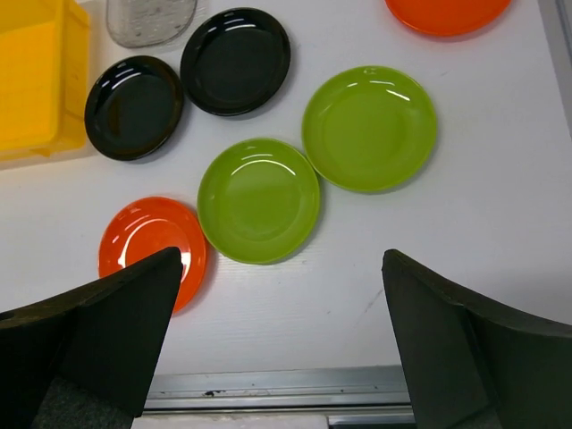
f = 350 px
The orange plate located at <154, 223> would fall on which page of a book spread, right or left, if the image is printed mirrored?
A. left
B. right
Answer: B.
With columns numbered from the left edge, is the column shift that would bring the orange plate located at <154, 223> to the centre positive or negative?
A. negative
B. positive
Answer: B.
